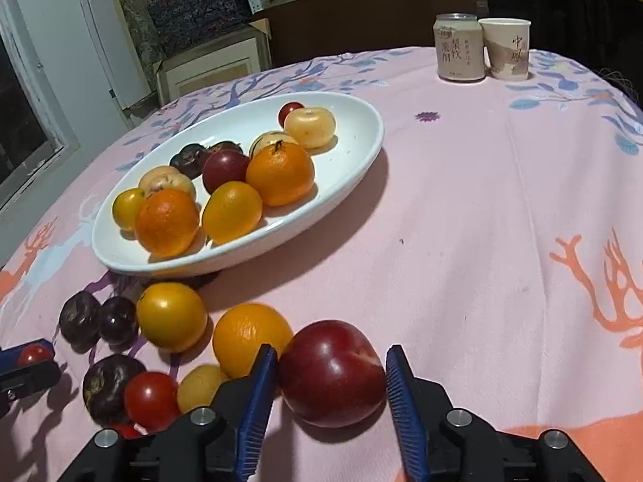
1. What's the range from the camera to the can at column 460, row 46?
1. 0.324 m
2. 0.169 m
1.
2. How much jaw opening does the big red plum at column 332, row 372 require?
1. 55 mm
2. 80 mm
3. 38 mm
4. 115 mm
3.
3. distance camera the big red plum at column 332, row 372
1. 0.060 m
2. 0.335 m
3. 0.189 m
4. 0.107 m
4.
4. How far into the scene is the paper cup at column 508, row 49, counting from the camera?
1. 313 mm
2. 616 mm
1.
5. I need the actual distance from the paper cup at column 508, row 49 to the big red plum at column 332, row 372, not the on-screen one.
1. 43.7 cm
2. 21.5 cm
1.
